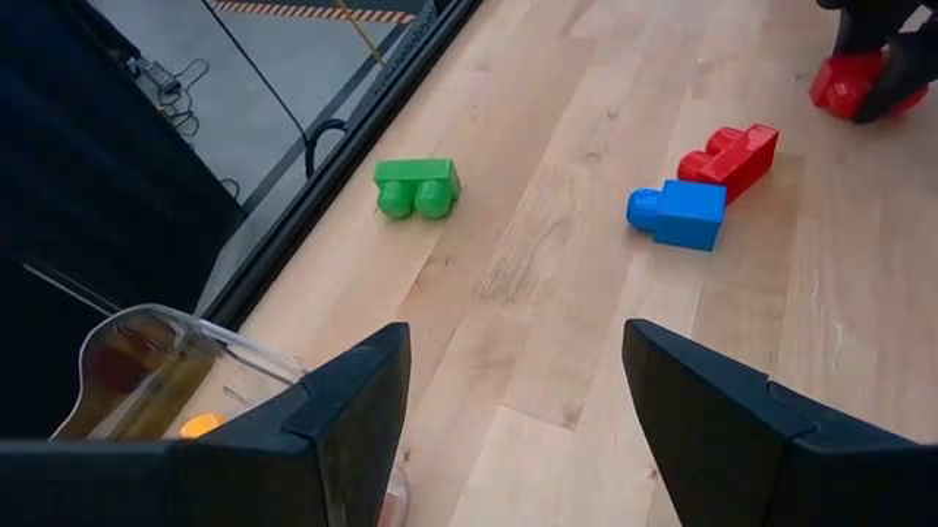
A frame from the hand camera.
width check, the green block vs 1.8cm: is it wider
Answer yes or no. Answer: yes
I'd like the real length of the green block, please. Answer in a sentence. Answer: The maximum extent of the green block is roughly 6.4cm.
